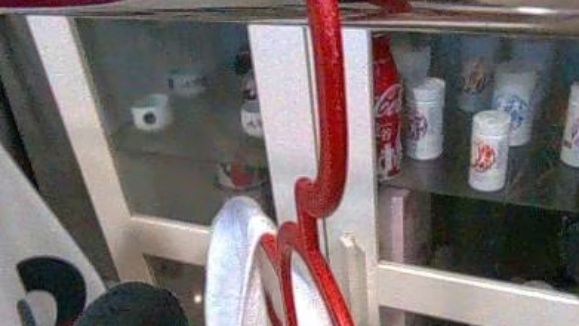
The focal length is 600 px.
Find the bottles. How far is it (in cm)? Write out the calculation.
Position in the image: (496, 132)
Edges: (486, 192), (491, 110)
Span in the image = sqrt((491 - 486)^2 + (192 - 110)^2) = 82 px
Real span: about 9.3 cm
Distance = focal length * real span / span in the image = 600 * 9.3 / 82 = 68.0 cm
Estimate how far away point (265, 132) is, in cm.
68.9
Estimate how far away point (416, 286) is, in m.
0.75
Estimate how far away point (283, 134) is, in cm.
67.9
